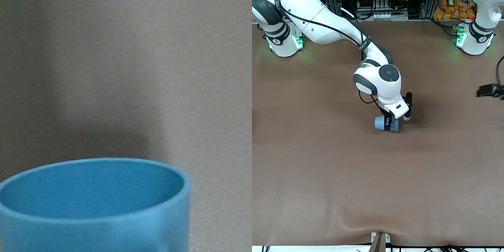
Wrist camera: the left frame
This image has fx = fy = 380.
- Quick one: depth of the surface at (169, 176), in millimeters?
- Roughly 164 millimeters
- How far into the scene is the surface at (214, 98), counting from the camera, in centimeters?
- Roughly 19.0 centimeters
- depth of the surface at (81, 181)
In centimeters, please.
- Roughly 18.1 centimeters
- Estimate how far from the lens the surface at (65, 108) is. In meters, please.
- Roughly 0.185 meters
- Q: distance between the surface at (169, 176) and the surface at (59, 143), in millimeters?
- Roughly 58 millimeters
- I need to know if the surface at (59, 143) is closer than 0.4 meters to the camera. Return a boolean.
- True
